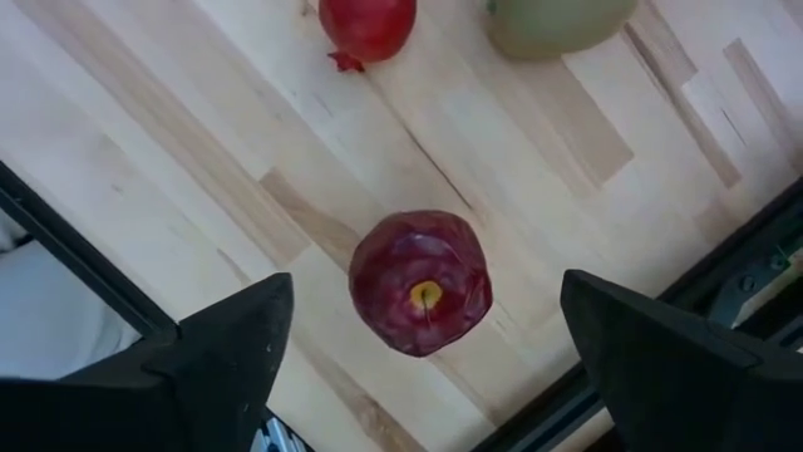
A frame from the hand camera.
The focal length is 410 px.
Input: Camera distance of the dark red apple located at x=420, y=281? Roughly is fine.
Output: Close to 17 centimeters.
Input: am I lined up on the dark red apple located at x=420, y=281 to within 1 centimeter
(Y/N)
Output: N
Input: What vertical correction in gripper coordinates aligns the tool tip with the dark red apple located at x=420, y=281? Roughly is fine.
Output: Shift 3 centimeters down.
